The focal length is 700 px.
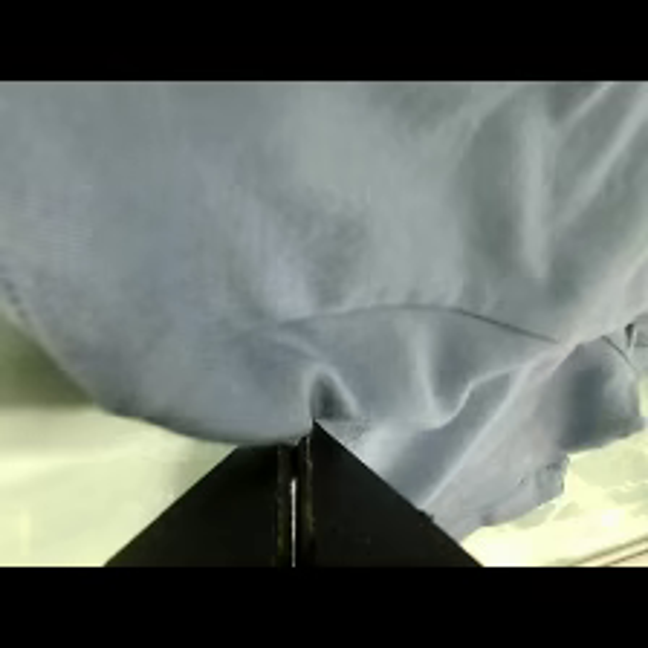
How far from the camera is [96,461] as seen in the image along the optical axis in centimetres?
16.0

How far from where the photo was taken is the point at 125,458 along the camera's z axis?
16.3 cm

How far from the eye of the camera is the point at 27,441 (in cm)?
14.6

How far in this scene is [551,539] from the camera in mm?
377

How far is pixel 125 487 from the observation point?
17.0cm

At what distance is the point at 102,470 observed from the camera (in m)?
0.162

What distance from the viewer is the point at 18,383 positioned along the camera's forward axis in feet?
0.446

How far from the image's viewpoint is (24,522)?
0.161 metres

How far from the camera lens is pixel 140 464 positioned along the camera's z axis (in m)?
0.167
